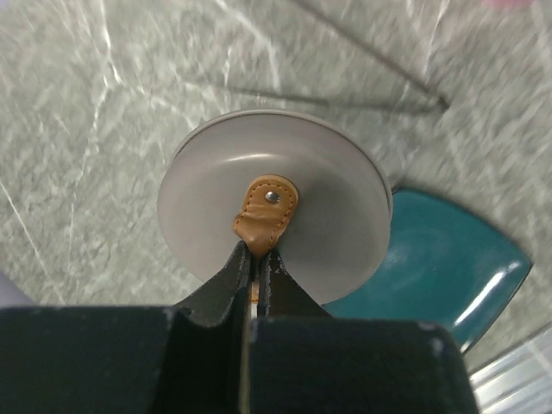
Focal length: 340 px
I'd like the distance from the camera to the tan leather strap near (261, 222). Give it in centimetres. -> Around 12.6 centimetres.
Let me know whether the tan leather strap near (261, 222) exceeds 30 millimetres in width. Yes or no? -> No.
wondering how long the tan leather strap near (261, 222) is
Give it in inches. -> Around 1.1 inches.
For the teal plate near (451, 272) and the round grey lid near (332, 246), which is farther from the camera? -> The teal plate.
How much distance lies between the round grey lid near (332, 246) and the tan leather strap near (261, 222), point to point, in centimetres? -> Around 3.4 centimetres.
